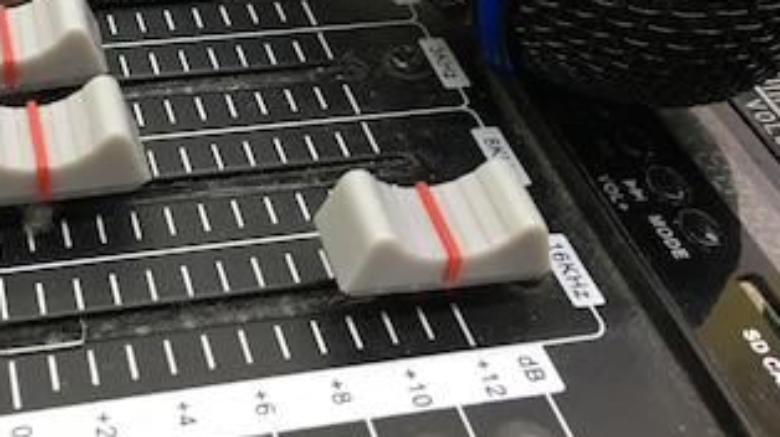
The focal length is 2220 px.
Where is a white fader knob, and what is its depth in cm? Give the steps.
Location: (433, 232)
Edges: (319, 234), (547, 229)
Apparent span = sqrt((547 - 319)^2 + (234 - 229)^2) = 228 px
True span: about 2.6 cm
Distance from the camera = focal length * true span / apparent span = 2220 * 2.6 / 228 = 25.3 cm
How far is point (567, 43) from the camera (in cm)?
25.4
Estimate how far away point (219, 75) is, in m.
0.279
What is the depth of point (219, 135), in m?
0.269
